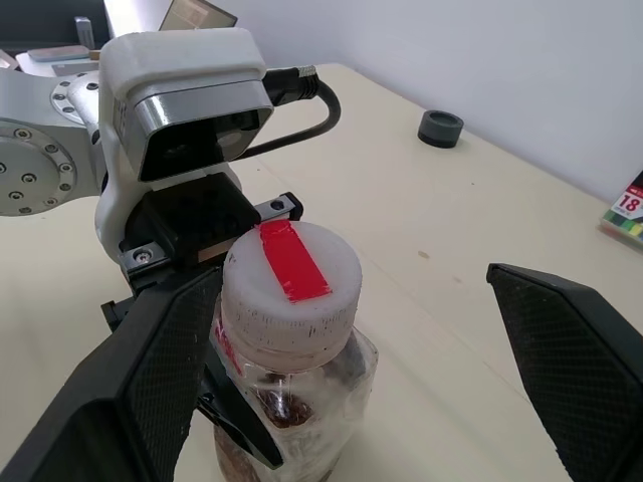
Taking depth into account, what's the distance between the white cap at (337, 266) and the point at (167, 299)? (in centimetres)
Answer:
5.7 centimetres
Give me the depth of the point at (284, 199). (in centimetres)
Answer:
17.5 centimetres
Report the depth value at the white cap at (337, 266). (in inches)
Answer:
4.7 inches
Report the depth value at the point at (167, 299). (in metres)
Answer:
0.076 metres
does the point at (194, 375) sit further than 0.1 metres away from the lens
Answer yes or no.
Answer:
no
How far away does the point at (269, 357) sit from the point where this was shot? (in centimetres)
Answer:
11.7 centimetres
